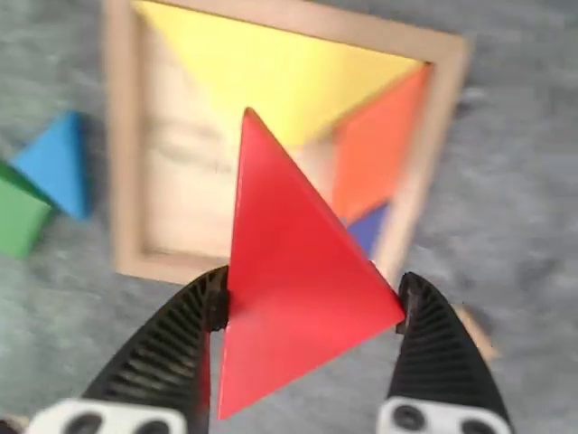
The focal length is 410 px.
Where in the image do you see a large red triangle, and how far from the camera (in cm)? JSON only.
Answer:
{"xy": [289, 270], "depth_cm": 10.8}

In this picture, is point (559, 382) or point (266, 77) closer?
point (266, 77)

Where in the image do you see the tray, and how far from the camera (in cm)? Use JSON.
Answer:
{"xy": [123, 162], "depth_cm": 16.6}

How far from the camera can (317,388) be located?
8.96 inches

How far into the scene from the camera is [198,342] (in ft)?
0.309

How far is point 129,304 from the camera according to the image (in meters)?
0.206

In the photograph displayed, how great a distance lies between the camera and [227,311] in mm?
114

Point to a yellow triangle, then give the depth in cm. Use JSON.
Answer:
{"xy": [271, 72], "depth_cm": 14.7}

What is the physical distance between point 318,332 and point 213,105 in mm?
92

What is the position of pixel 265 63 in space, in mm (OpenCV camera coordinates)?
(-6, -52, 145)

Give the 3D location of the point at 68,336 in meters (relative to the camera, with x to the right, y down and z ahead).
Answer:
(-0.113, 0.065, 0.216)

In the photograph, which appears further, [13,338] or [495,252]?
[13,338]

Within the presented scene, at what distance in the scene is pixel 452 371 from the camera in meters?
0.085

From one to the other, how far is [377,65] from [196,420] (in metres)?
0.123

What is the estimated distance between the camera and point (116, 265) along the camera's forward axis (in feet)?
0.642

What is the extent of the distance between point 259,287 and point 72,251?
0.404 feet

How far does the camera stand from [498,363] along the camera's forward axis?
214 millimetres

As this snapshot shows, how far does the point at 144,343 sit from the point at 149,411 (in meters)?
0.021

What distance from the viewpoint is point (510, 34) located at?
0.146 m

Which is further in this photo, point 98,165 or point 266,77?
point 98,165
